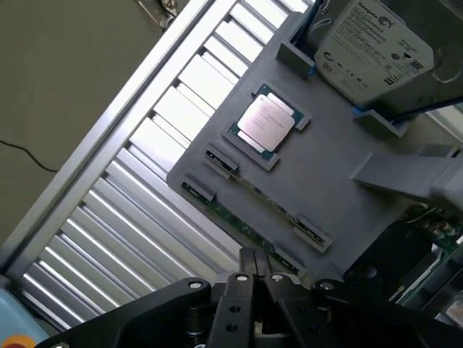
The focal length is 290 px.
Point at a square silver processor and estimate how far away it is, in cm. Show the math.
Pixel: (264, 122)
Endpoints: (247, 108), (284, 136)
Apparent size = sqrt((284 - 247)**2 + (136 - 108)**2) = 46 px
Real size ~ 4.2 cm
Depth = focal length * real size / apparent size = 290 * 4.2 / 46 = 26.5 cm
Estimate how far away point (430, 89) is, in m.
0.18
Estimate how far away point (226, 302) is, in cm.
8.9
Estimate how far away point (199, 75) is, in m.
0.28
